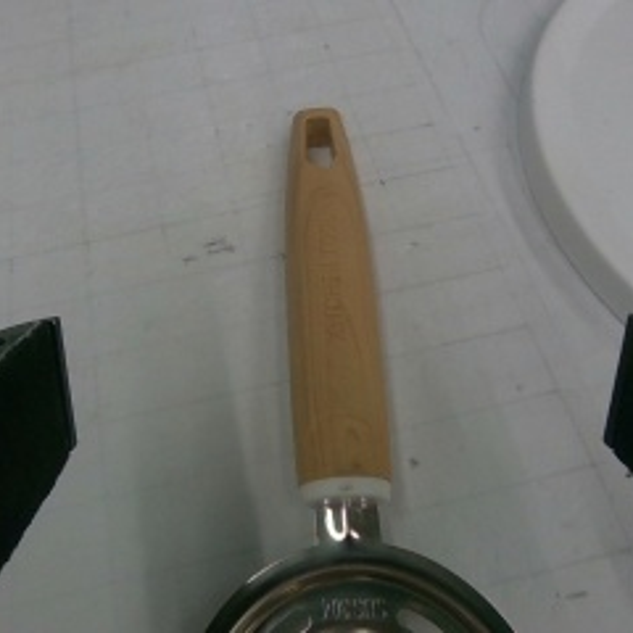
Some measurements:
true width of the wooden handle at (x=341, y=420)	0.9 inches
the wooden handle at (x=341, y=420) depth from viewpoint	5.0 inches
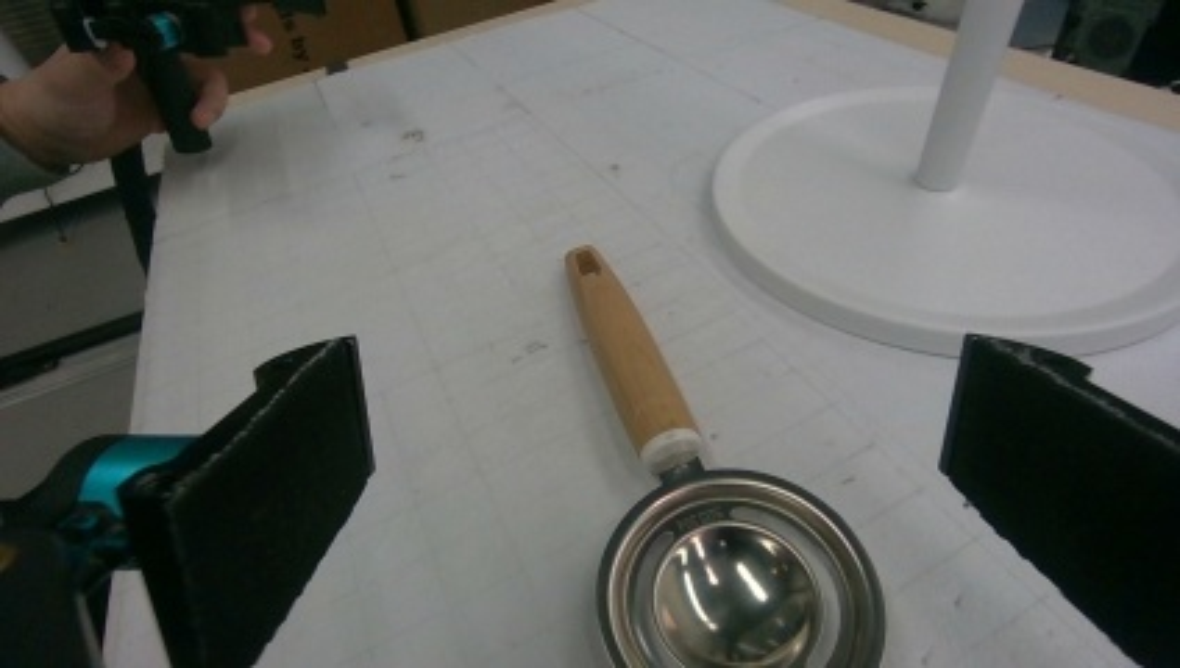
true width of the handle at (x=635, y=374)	0.8 inches
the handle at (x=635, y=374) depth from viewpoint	8.2 inches
